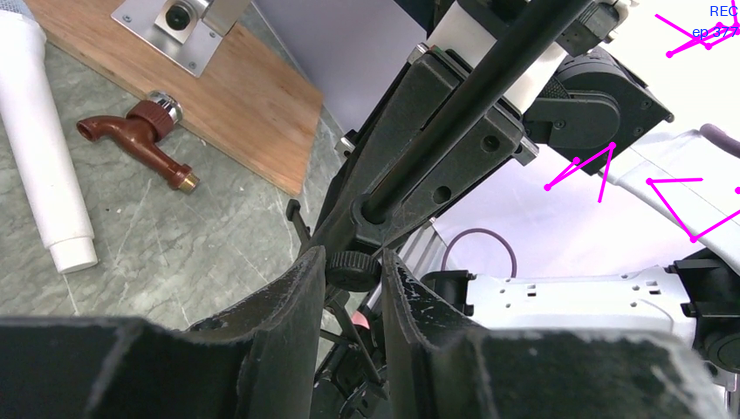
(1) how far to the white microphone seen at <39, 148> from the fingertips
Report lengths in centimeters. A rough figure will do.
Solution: Approx. 28 cm
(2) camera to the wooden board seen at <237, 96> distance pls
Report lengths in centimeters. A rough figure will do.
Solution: Approx. 48 cm
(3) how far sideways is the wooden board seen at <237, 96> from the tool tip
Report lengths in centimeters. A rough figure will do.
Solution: Left by 17 cm
